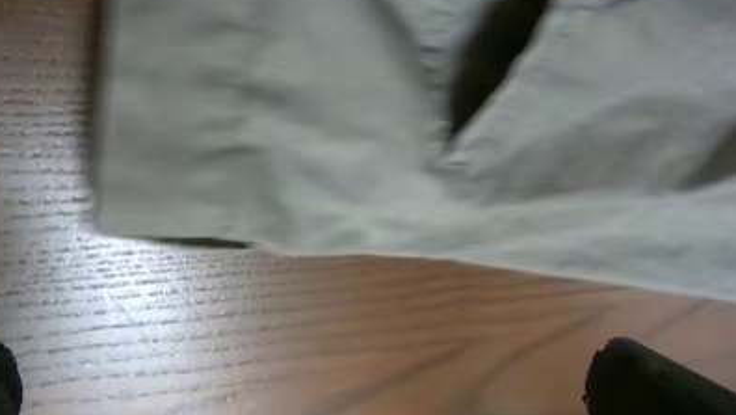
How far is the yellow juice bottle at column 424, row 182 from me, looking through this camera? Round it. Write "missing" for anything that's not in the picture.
missing
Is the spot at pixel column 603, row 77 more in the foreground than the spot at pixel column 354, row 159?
no
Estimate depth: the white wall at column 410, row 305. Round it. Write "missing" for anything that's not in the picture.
missing
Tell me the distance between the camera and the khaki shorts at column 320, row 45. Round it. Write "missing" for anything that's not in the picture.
19 centimeters
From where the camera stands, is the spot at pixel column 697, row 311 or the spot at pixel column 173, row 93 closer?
the spot at pixel column 173, row 93
